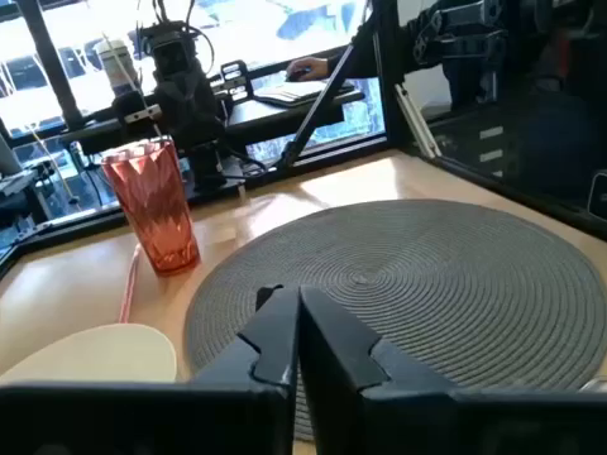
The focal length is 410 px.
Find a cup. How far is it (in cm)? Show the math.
Location: (142, 166)
Edge pixels: (126, 215), (185, 201)
Apparent size = √((185 − 126)² + (215 − 201)²) = 61 px
Actual size ≈ 7.3 cm
Depth = focal length × actual size / apparent size = 410 × 7.3 / 61 = 49.1 cm
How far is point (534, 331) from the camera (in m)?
0.29
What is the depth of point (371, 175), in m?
0.66
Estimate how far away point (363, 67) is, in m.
0.73
